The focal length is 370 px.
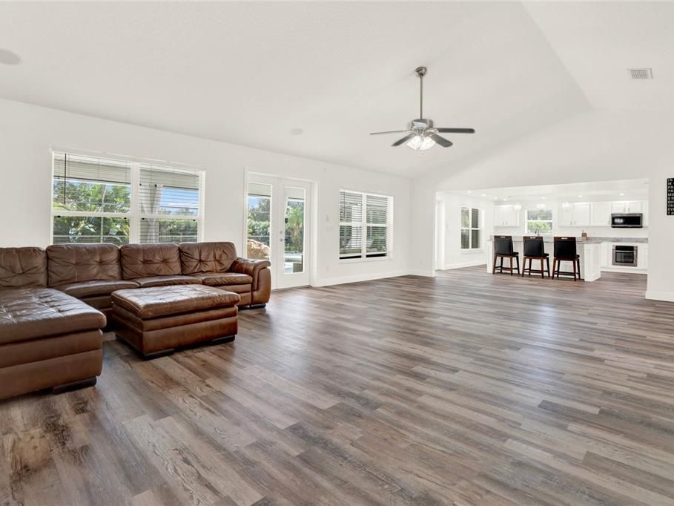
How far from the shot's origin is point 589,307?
17.6ft

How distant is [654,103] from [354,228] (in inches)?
220

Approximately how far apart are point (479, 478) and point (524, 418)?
2.30 ft

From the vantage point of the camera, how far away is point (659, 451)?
1.79 metres

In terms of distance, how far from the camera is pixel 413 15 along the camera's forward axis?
146 inches

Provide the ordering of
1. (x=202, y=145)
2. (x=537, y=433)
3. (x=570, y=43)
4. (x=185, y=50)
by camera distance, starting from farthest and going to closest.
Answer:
(x=202, y=145) → (x=570, y=43) → (x=185, y=50) → (x=537, y=433)

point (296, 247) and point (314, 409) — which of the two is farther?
point (296, 247)

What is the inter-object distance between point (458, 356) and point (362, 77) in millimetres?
3496

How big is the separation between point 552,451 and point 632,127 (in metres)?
6.93

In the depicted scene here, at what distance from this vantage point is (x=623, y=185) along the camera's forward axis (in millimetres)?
7916

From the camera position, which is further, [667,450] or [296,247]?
[296,247]

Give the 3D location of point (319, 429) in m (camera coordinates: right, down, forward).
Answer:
(-0.09, 0.95, 1.99)

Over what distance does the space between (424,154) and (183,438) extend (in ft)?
23.9

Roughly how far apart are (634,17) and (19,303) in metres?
6.12

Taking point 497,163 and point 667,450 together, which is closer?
point 667,450

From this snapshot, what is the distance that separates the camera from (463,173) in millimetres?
8498

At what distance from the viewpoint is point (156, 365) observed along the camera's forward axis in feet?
9.79

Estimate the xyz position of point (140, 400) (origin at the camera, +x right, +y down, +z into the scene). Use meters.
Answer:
(-1.23, 0.93, 2.34)

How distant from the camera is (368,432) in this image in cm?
197

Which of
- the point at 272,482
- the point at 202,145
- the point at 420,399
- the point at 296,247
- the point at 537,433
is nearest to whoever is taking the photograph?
the point at 272,482

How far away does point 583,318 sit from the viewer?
4645mm

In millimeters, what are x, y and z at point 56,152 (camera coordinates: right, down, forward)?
(-3344, -1201, 4466)

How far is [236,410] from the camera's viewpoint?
220 centimetres
